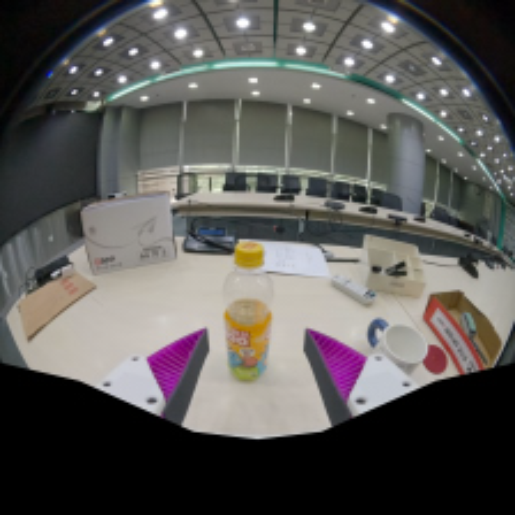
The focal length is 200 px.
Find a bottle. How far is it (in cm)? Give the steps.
Pixel: (247, 290)
Edges: (226, 311), (270, 311)
Size in pixels = 270 - 226 = 44 px
Real size ≈ 4.9 cm
Distance = focal length * real size / size in pixels = 200 * 4.9 / 44 = 22.3 cm
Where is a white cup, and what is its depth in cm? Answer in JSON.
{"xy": [403, 346], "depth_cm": 26.2}
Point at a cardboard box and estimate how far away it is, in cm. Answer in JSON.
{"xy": [127, 231], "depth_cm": 51.8}
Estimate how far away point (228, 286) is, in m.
0.212
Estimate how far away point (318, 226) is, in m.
1.988
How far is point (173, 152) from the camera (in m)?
4.393
